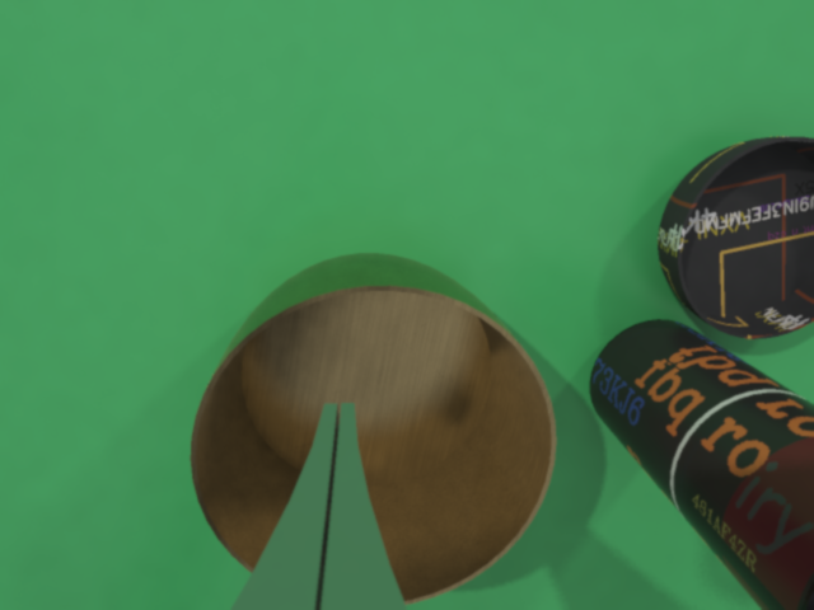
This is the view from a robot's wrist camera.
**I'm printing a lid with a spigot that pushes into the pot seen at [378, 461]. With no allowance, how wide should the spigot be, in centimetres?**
10.8 cm

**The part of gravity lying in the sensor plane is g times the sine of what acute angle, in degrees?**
18 deg

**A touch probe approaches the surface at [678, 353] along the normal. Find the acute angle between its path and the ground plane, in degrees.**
0 deg

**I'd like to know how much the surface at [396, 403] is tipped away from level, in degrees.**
0 deg

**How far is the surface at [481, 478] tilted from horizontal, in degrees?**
85 deg

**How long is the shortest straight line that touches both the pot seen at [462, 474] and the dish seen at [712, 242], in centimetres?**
6.8 cm

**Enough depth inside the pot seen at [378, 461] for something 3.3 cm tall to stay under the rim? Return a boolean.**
True

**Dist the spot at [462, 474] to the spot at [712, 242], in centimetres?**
13.5 cm

